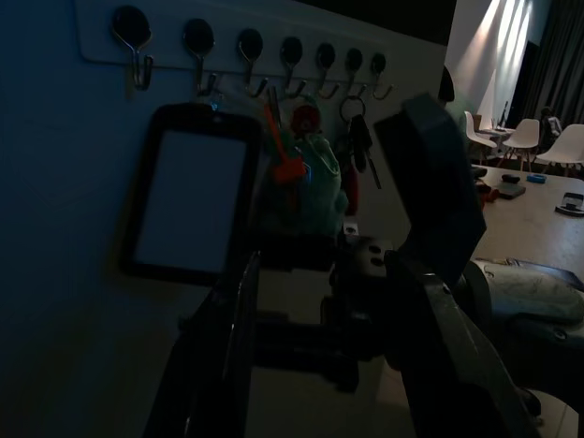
From where this photo was taken, how far away is the spot at pixel (576, 294) (inches)? Leave out the unit.
8.3
What distance separates the spot at pixel (375, 50) from the spot at pixel (318, 49) (inches)? Leave out the unit.
3.8
Say which is nearer to the lens: the spot at pixel (318, 49) or the spot at pixel (375, 50).
spot at pixel (318, 49)
